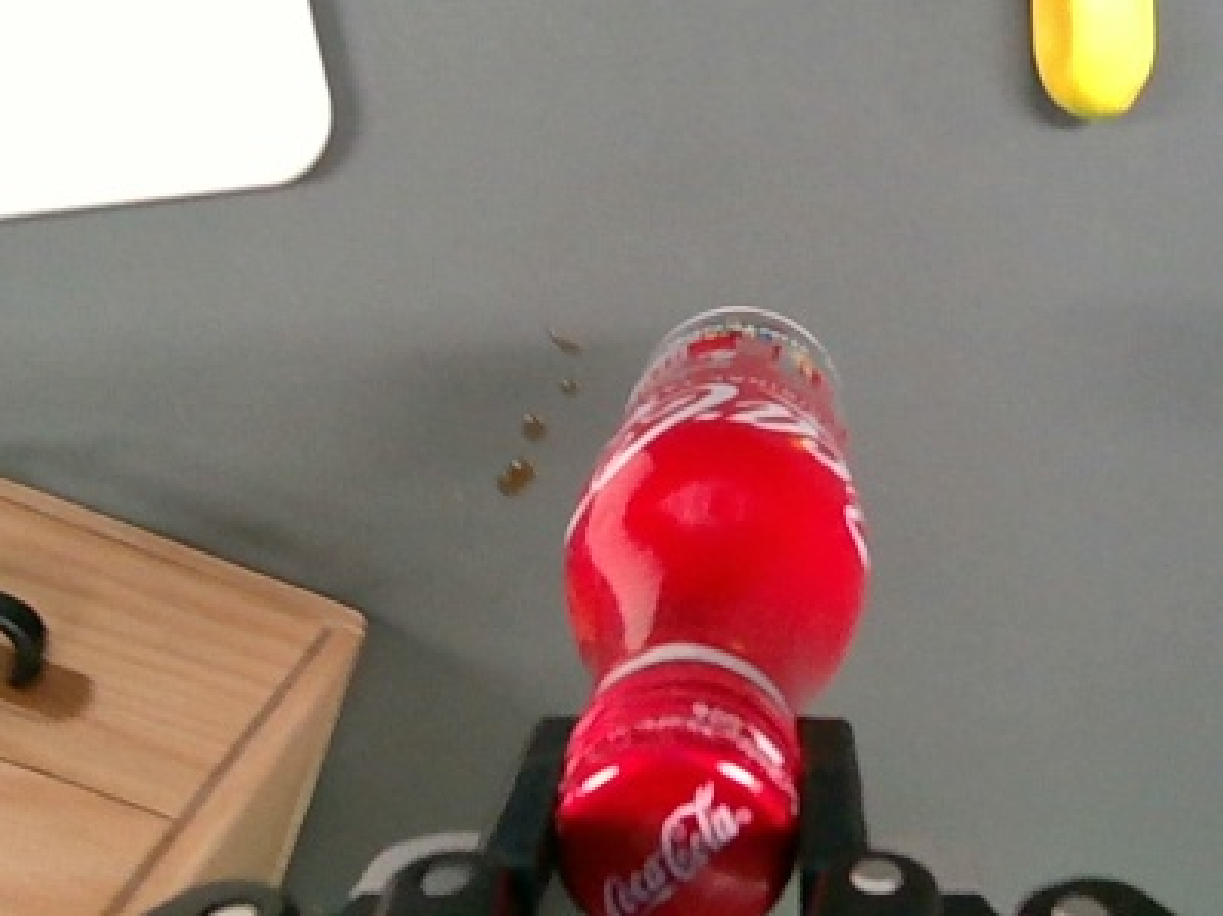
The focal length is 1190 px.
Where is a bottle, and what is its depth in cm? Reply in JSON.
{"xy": [718, 525], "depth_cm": 17.4}
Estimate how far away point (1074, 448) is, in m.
0.559
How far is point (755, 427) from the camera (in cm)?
19.5
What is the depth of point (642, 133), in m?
0.515
